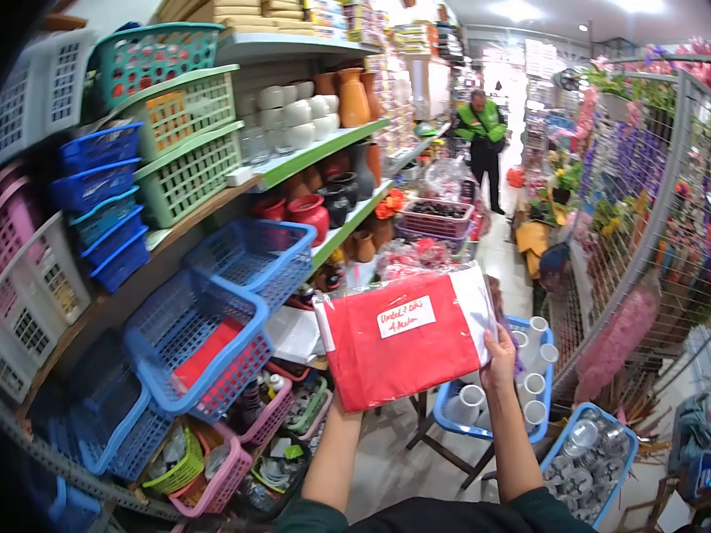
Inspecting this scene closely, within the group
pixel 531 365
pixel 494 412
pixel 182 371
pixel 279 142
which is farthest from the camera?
pixel 279 142

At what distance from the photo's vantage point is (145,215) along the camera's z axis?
0.393 metres

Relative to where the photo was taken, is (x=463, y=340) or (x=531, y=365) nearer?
(x=463, y=340)

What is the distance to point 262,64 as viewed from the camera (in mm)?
960

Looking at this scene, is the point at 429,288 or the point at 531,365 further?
the point at 531,365

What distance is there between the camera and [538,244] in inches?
76.26

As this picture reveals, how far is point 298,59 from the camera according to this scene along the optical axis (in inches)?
41.15

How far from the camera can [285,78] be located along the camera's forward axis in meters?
1.026

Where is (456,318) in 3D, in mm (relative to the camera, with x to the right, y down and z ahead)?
(169, 89, 431)

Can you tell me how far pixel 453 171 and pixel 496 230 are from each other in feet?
2.854

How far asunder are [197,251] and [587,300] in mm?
1662

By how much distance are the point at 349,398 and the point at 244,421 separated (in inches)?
22.93

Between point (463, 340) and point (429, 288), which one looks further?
point (429, 288)

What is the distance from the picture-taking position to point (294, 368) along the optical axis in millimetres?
944

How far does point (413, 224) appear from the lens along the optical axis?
5.332ft

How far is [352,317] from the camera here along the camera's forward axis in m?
0.411

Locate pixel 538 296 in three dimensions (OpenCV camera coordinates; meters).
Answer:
(1.445, 0.241, 1.798)

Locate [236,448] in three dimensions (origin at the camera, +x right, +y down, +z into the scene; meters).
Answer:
(-0.322, 0.467, 0.540)

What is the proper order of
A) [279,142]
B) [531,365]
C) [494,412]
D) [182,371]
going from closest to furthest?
[494,412]
[182,371]
[531,365]
[279,142]

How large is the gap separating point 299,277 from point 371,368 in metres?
0.458

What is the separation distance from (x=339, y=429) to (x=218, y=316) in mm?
503

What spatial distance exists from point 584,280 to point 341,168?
1.358 meters

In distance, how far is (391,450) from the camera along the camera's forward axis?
1.269 m
